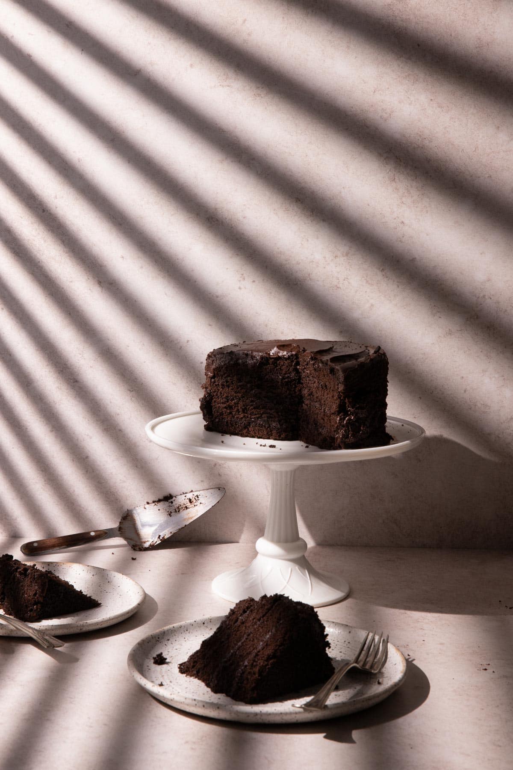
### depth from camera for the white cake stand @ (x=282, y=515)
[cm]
107.5

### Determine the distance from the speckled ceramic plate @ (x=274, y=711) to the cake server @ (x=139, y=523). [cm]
41.2

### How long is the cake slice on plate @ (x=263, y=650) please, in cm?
11.1

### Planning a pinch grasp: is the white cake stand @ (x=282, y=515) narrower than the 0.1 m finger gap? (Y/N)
N.

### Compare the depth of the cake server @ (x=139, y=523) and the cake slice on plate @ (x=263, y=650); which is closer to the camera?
cake slice on plate

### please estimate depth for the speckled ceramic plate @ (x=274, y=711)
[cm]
83.7

